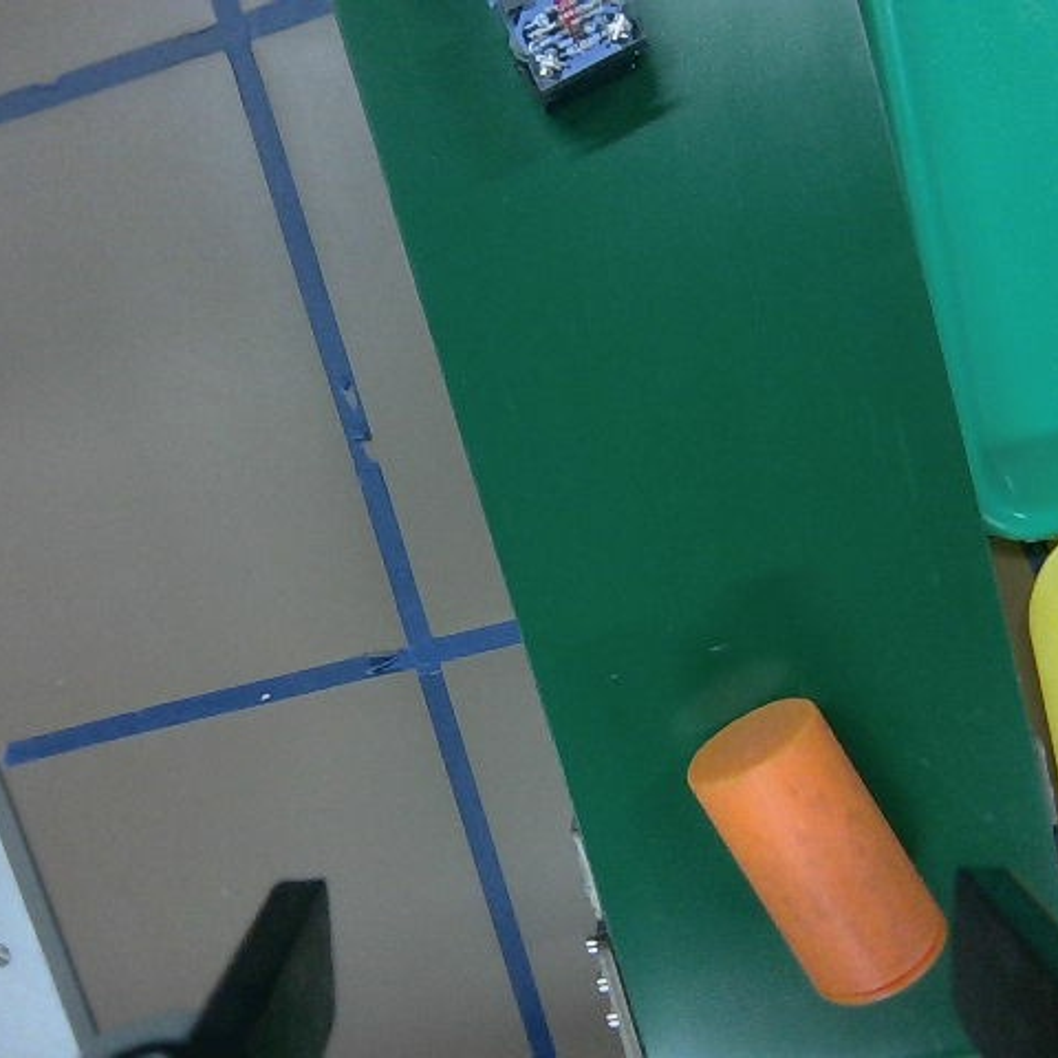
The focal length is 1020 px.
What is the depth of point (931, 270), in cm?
34.9
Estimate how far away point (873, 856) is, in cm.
29.9
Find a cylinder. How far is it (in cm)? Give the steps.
Location: (783, 794)
Edge pixels: (757, 893), (881, 817)
Apparent span = √((881 − 757)² + (893 − 817)²) = 145 px
Actual span ≈ 4.4 cm
Distance from the camera = focal length × actual span ÷ apparent span = 1020 × 4.4 ÷ 145 = 31.0 cm
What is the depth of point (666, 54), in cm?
30.3
